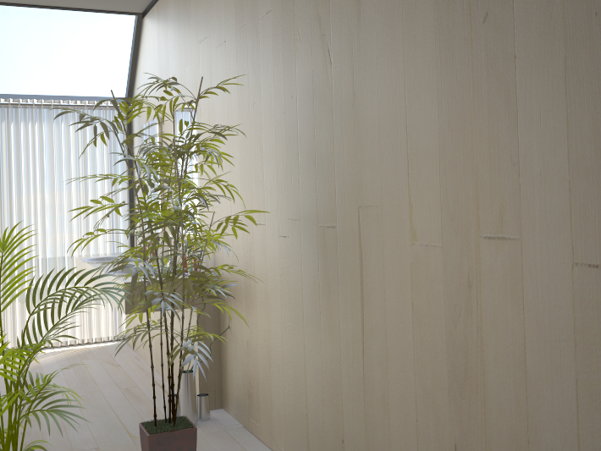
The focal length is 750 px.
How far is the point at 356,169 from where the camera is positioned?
2.70 metres

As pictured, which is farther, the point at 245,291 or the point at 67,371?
the point at 67,371

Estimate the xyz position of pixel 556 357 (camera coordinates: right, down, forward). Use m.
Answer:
(0.61, 0.32, 1.77)

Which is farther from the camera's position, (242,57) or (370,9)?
(242,57)

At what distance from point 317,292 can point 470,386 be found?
1.08 m

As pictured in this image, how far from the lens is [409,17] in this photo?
7.59ft

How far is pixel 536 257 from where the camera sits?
1.82m

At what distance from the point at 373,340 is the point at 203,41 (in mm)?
2548

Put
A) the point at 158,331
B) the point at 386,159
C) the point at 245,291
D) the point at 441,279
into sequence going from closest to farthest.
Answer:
the point at 441,279 → the point at 386,159 → the point at 245,291 → the point at 158,331

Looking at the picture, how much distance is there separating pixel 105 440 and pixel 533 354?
2.75 metres

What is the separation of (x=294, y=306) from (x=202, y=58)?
192cm

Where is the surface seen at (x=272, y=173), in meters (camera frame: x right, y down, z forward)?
(-0.13, -0.25, 3.52)

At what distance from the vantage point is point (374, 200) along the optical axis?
2588 mm

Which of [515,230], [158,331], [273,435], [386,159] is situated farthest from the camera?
[158,331]

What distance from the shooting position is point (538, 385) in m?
1.84

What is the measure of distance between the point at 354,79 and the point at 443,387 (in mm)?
1131

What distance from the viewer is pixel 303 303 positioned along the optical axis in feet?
10.6

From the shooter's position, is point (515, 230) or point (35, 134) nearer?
point (515, 230)

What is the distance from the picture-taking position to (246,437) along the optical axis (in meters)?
3.88

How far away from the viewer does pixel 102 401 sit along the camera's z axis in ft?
15.6

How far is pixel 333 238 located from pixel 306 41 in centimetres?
83

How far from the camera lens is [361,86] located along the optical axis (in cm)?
263

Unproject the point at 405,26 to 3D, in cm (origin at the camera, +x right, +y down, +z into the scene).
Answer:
(33, -63, 234)
